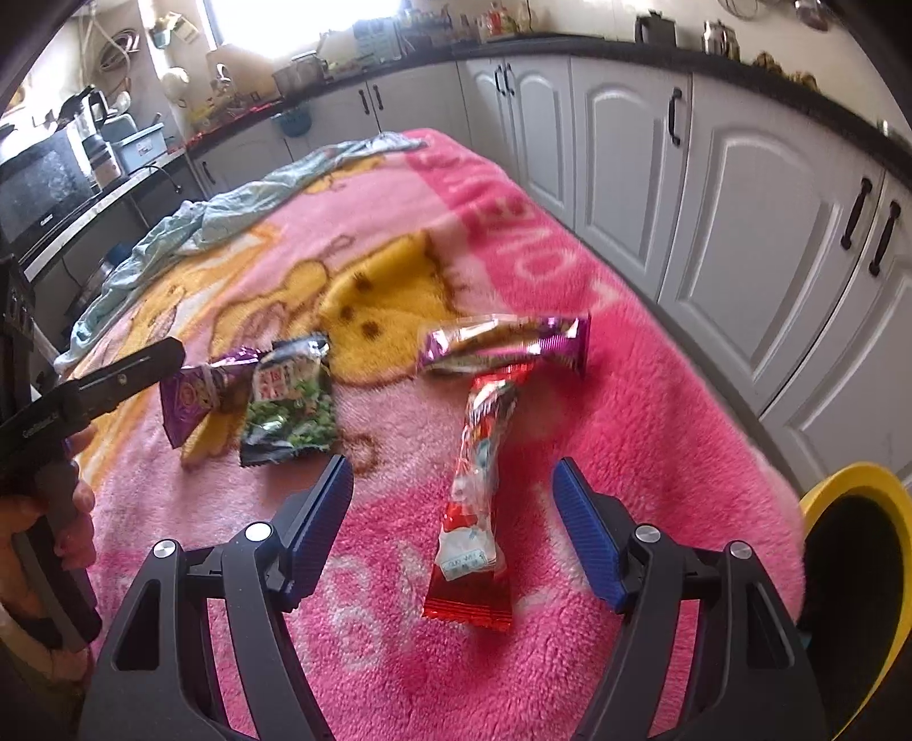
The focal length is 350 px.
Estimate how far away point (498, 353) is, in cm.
16.1
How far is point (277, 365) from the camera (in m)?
0.178
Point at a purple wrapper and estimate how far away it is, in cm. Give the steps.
Position in the image: (495, 341)
Edge pixels: (419, 342), (587, 345)
Size in pixels = sqrt((587 - 419)^2 + (345 - 342)^2) = 168 px
Real size: about 8.3 cm
Depth = focal length * real size / size in pixels = 350 * 8.3 / 168 = 17.3 cm
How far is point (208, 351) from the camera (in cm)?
23.1
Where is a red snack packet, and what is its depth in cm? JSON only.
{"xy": [470, 577], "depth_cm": 10.0}
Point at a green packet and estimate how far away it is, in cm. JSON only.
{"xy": [289, 410], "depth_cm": 16.7}
